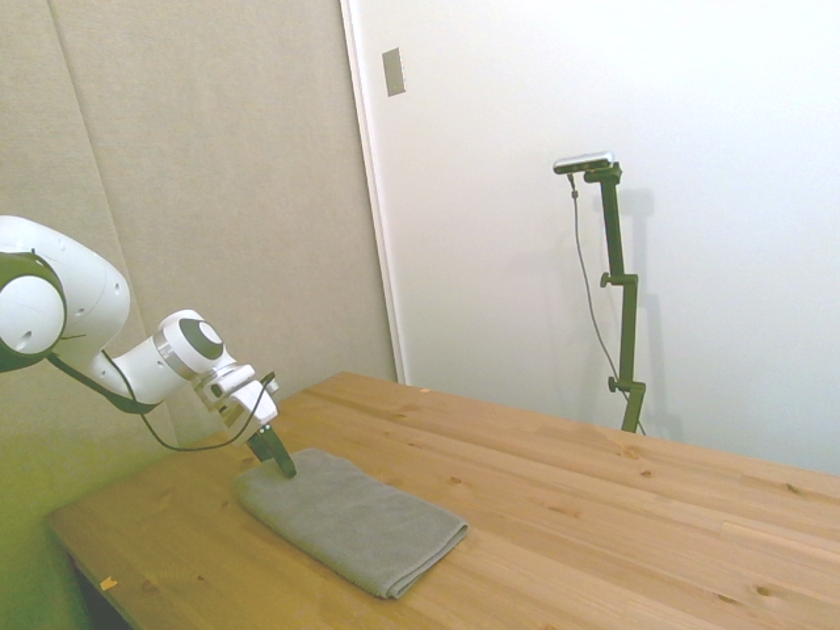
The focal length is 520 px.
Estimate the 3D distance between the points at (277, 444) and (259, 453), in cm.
7.0
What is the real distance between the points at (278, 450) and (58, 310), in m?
0.486
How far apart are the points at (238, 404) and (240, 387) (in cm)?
4.1
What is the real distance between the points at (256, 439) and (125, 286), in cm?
40.5
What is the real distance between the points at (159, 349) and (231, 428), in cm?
22.3
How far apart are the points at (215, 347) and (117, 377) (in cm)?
14.5
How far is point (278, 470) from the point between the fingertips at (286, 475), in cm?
3.0
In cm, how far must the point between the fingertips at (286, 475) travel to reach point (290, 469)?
3.5
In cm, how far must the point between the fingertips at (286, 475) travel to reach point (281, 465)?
4.4
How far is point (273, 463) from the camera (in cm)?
95.0
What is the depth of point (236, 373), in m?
0.873
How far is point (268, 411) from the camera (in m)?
0.856
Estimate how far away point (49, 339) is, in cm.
47.5
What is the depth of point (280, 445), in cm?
90.1
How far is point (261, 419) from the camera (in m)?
0.849
